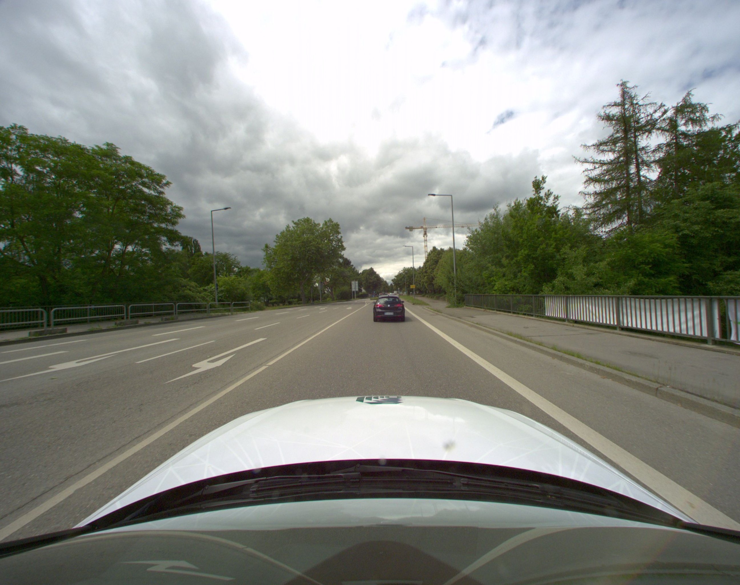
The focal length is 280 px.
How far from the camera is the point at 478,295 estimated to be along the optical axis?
19.9 m

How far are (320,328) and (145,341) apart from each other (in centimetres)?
628

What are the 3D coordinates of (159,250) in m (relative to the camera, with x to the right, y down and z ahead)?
(-15.86, -2.95, 20.34)

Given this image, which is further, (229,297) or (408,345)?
(229,297)

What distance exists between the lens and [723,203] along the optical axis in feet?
44.9

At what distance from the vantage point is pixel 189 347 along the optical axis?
8.63 meters

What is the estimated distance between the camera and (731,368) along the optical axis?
4.38 m

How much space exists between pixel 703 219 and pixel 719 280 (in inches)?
119

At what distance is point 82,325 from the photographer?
14844 millimetres

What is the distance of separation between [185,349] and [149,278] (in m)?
22.8

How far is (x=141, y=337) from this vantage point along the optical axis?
10.8 m

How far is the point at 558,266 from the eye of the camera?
628 inches

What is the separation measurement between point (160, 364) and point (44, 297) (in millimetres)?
17233

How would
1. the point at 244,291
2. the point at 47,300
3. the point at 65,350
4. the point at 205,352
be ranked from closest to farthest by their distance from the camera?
the point at 205,352 → the point at 65,350 → the point at 47,300 → the point at 244,291

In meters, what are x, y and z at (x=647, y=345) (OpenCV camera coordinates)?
(6.20, 1.22, 6.29)

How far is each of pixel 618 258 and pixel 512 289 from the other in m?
5.59

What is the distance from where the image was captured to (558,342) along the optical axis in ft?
23.4

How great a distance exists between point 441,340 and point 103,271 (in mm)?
22490

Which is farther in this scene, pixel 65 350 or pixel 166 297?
pixel 166 297

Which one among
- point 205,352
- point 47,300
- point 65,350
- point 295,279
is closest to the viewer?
point 205,352

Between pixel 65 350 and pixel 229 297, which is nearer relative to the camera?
pixel 65 350

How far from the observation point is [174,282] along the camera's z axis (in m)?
21.5

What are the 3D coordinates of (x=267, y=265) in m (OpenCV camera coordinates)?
(-17.08, -4.00, 43.95)
